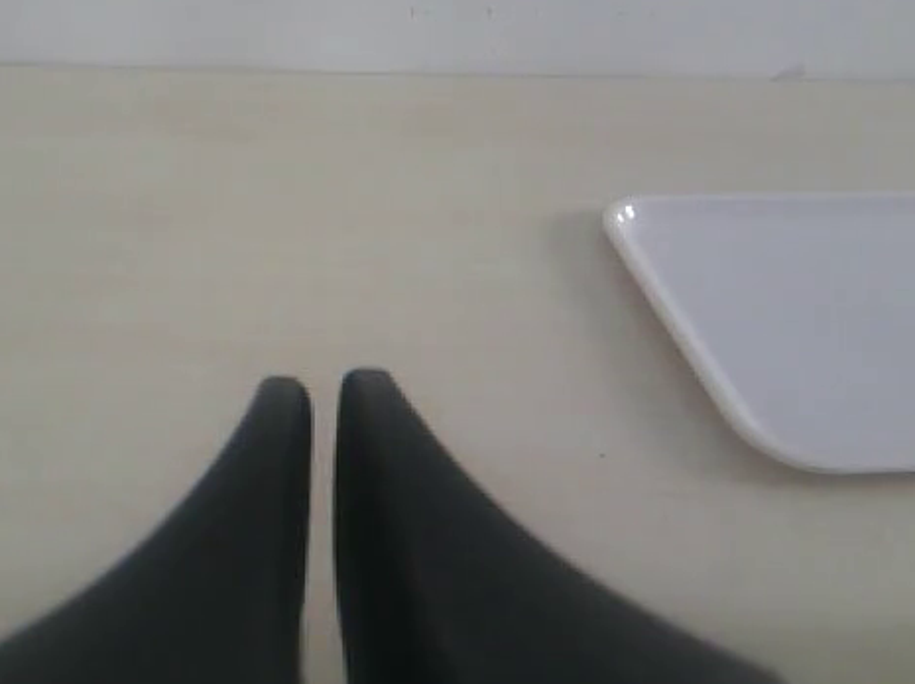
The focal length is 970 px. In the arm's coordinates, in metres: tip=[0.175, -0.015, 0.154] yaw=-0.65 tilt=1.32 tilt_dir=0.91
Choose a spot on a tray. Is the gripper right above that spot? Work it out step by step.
Tray: at (817, 323)
Where the gripper would land: below the image
Offset right in the image ≈ 0.231 m
Offset up in the image ≈ 0.258 m
Image right, in the arm's axes = (cos(yaw), sin(yaw)) = (cos(-0.65), sin(-0.65)) = (0.796, -0.605)
Image up, in the arm's axes = (-sin(yaw), cos(yaw)) = (0.605, 0.796)
Move = offset right × image right + offset up × image up = 0.231 × (0.796, -0.605) + 0.258 × (0.605, 0.796) = (0.340, 0.066) m
New position = tip + move = (0.175, -0.015) + (0.340, 0.066) = (0.515, 0.051) m
Length of the move = √(0.340² + 0.066²) = 0.346 m
Lined up (within 0.02 m)? 0.346 ≥ 0.02, so no
